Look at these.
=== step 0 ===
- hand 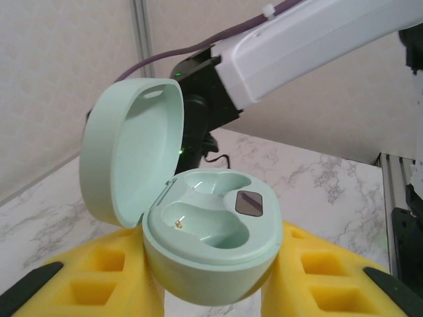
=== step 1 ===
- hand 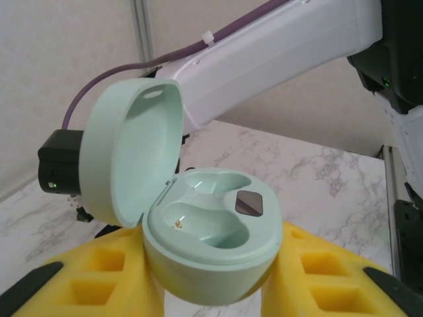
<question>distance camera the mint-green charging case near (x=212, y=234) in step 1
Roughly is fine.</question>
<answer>7cm</answer>
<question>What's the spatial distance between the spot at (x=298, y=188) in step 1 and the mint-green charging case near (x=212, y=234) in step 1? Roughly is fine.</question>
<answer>51cm</answer>
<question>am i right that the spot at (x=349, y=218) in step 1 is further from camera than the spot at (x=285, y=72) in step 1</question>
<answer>yes</answer>
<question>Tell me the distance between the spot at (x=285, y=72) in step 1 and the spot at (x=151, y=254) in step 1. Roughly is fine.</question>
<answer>19cm</answer>
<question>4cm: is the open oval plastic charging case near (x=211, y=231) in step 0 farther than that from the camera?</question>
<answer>yes</answer>
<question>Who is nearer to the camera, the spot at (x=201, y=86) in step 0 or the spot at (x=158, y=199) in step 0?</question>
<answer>the spot at (x=158, y=199) in step 0</answer>
